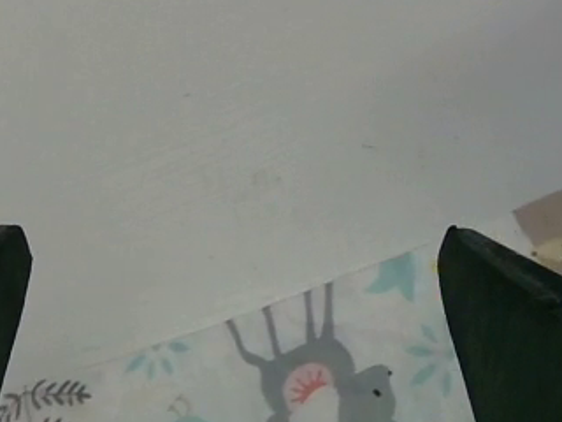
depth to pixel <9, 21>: 49cm
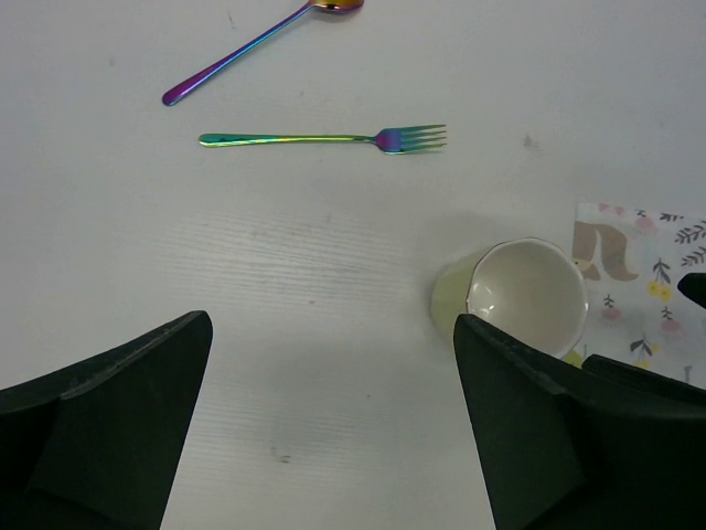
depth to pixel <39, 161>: 35cm
